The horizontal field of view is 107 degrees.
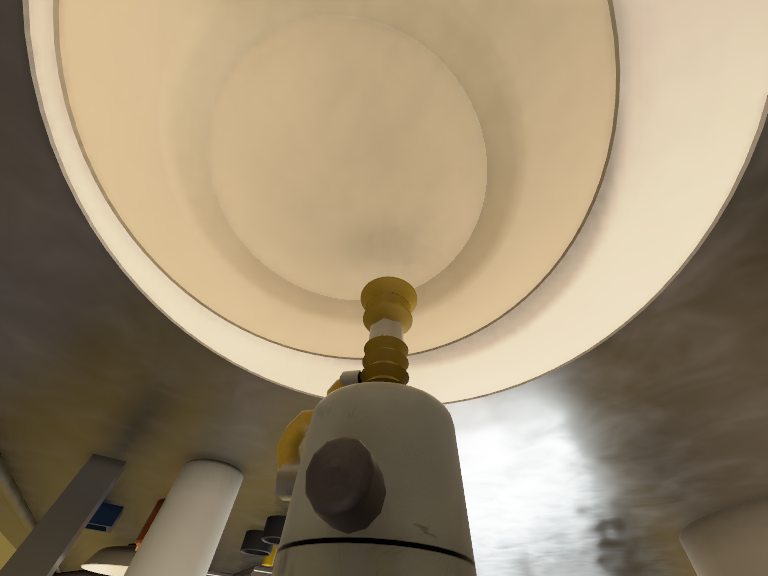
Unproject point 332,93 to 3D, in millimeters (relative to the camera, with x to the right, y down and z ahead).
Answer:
(-21, -78, 113)

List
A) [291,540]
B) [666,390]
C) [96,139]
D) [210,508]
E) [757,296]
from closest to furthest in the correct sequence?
[291,540], [96,139], [757,296], [666,390], [210,508]

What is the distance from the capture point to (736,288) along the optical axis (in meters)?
0.176

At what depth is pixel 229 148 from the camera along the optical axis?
12.7cm

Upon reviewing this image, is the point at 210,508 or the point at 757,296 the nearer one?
the point at 757,296

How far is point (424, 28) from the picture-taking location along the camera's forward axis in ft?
0.321

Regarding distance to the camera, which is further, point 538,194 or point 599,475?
point 599,475

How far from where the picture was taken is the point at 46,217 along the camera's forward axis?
0.167 metres

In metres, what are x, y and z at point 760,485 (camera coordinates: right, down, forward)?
(0.466, 0.245, 0.351)

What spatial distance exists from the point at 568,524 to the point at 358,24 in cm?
70.4

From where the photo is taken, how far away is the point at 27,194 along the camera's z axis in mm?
159

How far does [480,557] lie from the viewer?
666 mm

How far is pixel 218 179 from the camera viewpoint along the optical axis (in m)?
0.136

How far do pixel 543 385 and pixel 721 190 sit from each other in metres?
0.178

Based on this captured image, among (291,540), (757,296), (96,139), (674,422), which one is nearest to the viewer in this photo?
(291,540)

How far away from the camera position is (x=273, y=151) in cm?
12.8

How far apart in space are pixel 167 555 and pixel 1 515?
1.947 ft

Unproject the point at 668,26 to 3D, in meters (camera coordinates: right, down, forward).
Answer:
(0.093, -0.085, 0.093)

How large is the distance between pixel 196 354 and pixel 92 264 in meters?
0.096

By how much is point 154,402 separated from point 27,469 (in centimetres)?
37.8

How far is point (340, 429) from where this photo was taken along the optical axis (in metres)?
0.062

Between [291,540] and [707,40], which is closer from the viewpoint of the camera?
[291,540]

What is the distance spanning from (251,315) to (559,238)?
17.7cm
